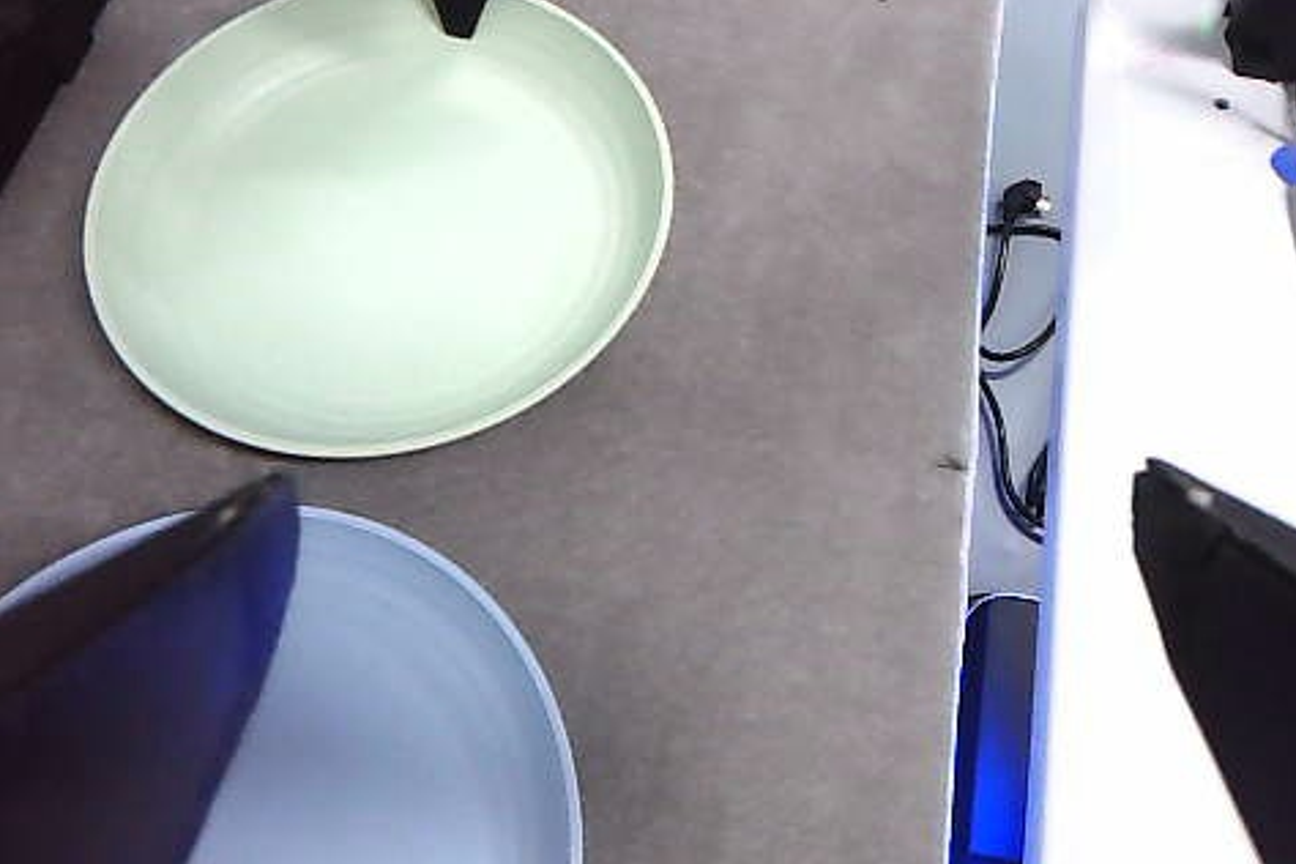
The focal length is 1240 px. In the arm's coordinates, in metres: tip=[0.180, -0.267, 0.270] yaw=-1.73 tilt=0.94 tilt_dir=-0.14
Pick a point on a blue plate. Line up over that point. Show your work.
Blue plate: pixel (411, 750)
Spot straight below the gripper: (747, 859)
Offset right in the picture ≈ -0.095 m
Offset up in the picture ≈ 0.027 m
Picture right, in the arm's axes = (cos(yaw), sin(yaw)) = (cos(-1.73), sin(-1.73)) = (-0.159, -0.987)
Picture up, in the arm's axes = (-sin(yaw), cos(yaw)) = (0.987, -0.159)
Move = offset right * picture right + offset up * picture up = -0.095 * (-0.159, -0.987) + 0.027 * (0.987, -0.159) = (0.042, 0.089) m
New position = tip + move = (0.180, -0.267) + (0.042, 0.089) = (0.222, -0.178) m
Length of the move = sqrt(0.042^2 + 0.089^2) = 0.098 m
Lined up already (within 0.02 m)? 0.098 >= 0.02, so no
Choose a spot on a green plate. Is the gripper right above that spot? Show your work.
Green plate: pixel (373, 228)
Spot straight below the gripper: (747, 859)
Offset right in the picture ≈ -0.131 m
Offset up in the picture ≈ 0.206 m
Picture right, in the arm's axes = (cos(yaw), sin(yaw)) = (cos(-1.73), sin(-1.73)) = (-0.159, -0.987)
Picture up, in the arm's axes = (-sin(yaw), cos(yaw)) = (0.987, -0.159)
Move = offset right * picture right + offset up * picture up = -0.131 * (-0.159, -0.987) + 0.206 * (0.987, -0.159) = (0.224, 0.097) m
New position = tip + move = (0.180, -0.267) + (0.224, 0.097) = (0.404, -0.170) m
Length of the move = sqrt(0.224^2 + 0.097^2) = 0.244 m
Lined up (within 0.02 m)? 0.244 >= 0.02, so no
